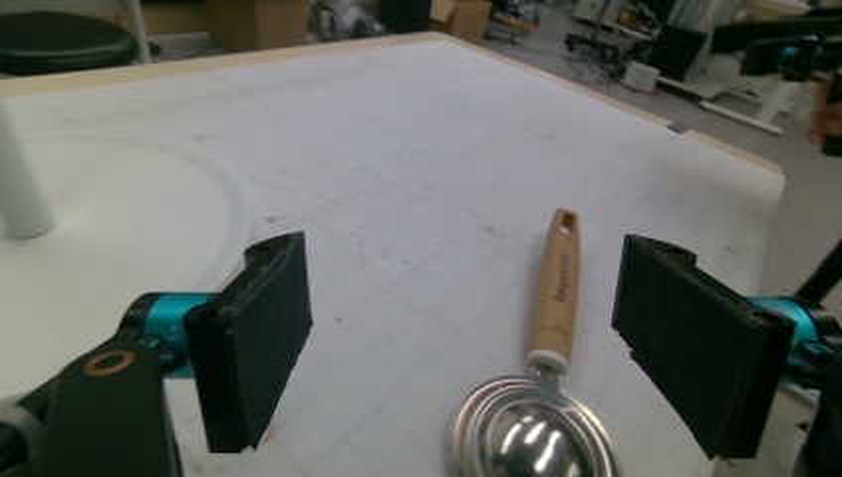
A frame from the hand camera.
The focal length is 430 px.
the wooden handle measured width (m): 0.022
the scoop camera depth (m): 0.189
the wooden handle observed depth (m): 0.230
